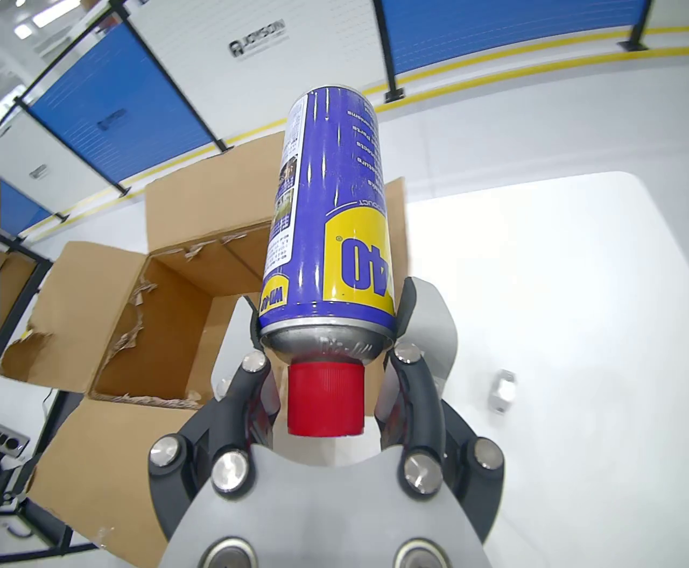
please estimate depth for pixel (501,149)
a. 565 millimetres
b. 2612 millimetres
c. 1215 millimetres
c
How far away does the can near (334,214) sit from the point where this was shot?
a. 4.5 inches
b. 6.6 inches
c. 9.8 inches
a
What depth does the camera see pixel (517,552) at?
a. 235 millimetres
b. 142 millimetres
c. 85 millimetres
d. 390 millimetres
a
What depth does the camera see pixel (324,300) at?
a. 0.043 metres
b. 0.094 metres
b
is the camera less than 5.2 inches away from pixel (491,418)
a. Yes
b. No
b
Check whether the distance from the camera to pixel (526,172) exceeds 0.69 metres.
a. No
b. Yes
b
